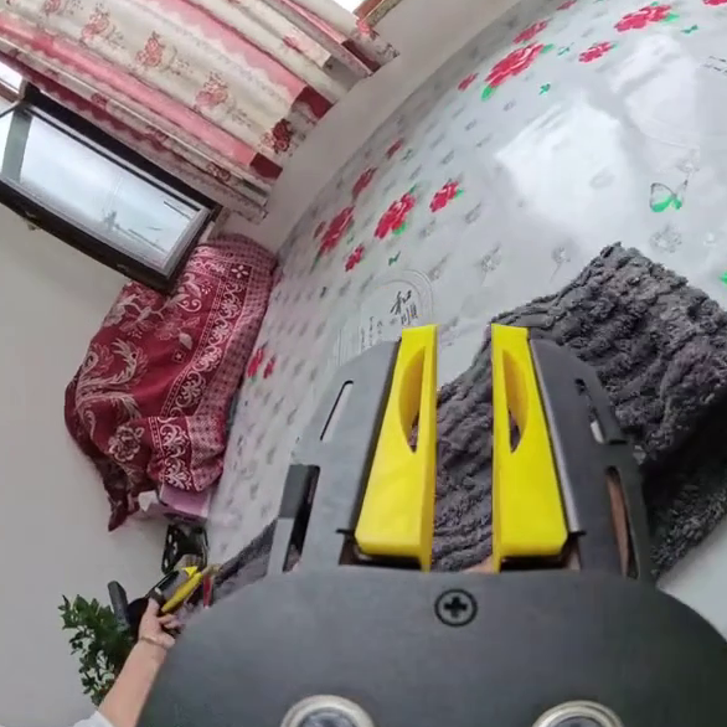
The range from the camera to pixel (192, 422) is 50.6in.
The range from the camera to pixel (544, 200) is 17.3in.
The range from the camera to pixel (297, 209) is 63.8in.
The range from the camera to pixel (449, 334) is 20.0in.
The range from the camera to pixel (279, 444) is 35.2in.
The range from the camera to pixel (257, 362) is 53.7in.
